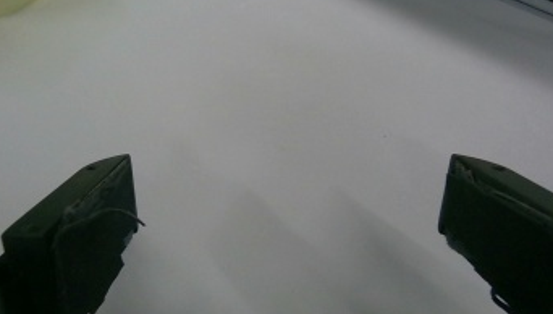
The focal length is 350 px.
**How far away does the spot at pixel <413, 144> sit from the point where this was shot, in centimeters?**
~14.3cm.

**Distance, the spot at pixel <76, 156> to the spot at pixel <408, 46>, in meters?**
~0.155m.

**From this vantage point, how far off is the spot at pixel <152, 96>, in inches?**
~6.1in.

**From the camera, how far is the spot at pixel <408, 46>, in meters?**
~0.166m.

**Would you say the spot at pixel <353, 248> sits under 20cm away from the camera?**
Yep.

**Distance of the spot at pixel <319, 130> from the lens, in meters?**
~0.146m.

